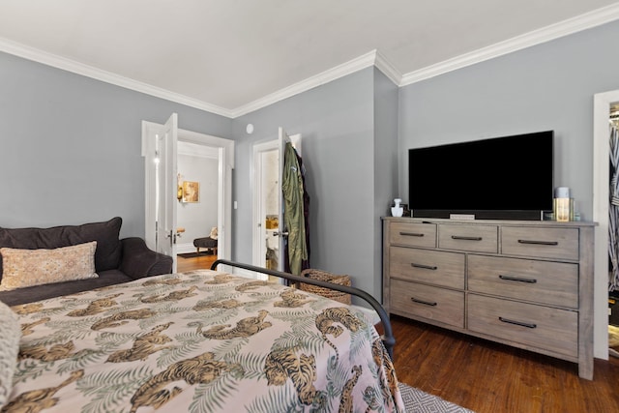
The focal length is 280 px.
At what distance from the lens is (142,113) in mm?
3258

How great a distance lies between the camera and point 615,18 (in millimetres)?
2025

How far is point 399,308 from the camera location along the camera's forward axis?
2658mm

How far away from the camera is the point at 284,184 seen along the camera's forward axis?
281 centimetres

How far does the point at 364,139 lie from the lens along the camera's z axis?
2711 millimetres

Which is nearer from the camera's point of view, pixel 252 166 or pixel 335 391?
pixel 335 391

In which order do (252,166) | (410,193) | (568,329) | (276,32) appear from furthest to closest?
(252,166)
(410,193)
(276,32)
(568,329)

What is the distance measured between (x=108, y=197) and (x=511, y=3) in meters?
3.94

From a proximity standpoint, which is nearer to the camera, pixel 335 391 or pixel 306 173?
pixel 335 391

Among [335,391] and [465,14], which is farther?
[465,14]

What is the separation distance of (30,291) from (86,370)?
189cm

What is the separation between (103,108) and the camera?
9.75 feet

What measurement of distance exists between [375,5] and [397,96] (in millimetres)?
1242

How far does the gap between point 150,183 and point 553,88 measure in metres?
4.03

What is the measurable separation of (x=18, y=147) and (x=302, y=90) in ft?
8.98

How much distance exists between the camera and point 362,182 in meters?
2.73

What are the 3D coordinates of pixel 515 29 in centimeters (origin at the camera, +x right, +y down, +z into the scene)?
(165, -142, 226)

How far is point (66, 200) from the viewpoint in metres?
2.74

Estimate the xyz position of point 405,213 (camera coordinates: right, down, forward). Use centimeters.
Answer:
(99, 7, 289)

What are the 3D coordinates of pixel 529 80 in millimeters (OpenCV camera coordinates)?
(1850, -1057, 2359)

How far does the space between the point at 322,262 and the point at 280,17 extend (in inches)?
89.1

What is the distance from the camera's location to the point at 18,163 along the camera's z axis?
8.20ft

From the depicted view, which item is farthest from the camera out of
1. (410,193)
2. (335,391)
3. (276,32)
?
(410,193)
